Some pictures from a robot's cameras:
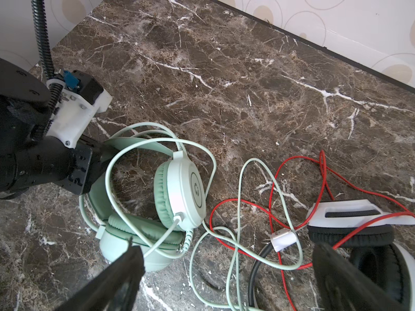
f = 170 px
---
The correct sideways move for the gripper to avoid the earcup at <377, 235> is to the left.
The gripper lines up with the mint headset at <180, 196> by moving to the left.
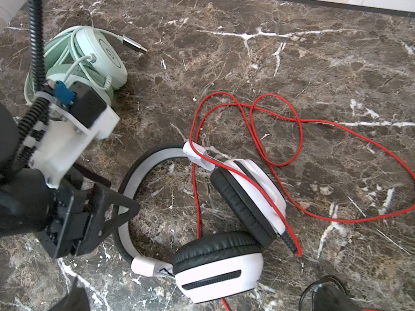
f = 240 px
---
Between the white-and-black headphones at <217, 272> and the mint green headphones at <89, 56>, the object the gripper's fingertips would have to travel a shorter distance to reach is the white-and-black headphones.
